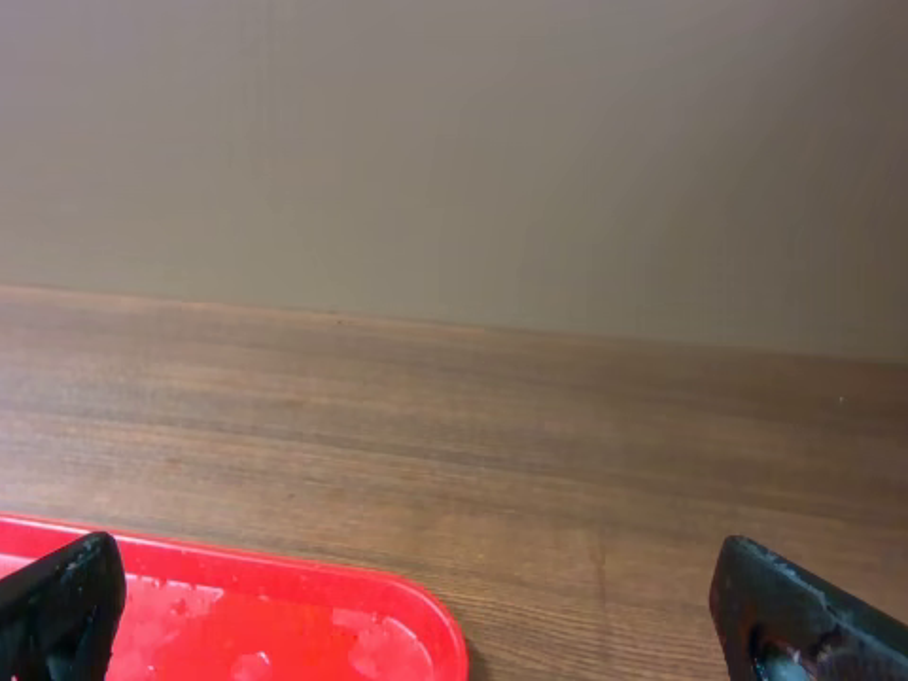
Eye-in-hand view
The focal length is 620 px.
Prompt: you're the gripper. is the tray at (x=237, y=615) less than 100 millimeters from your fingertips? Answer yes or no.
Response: no

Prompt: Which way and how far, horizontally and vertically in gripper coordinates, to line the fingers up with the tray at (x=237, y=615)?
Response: left: 89 millimeters, down: 176 millimeters

